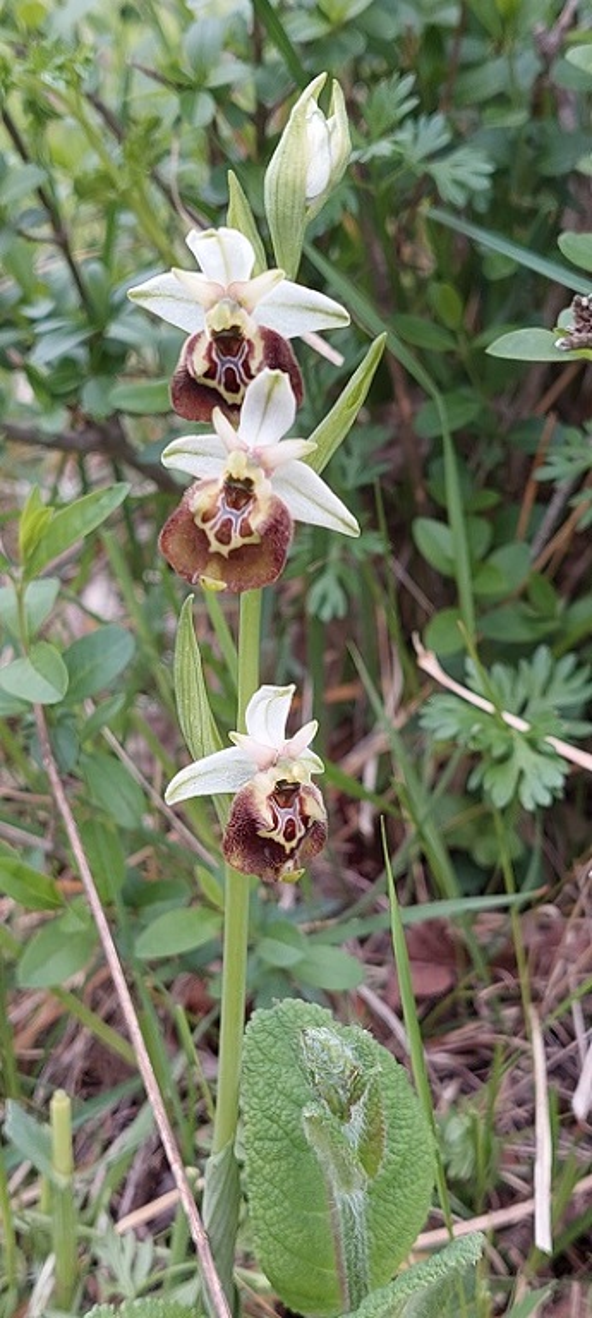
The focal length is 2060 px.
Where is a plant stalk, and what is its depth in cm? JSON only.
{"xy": [234, 997], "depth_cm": 25.9}
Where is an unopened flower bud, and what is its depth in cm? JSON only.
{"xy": [304, 169], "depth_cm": 24.4}
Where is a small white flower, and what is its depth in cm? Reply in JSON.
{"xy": [234, 292], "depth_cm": 23.9}
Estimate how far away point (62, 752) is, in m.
0.305
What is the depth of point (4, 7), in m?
0.325
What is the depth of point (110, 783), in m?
0.304
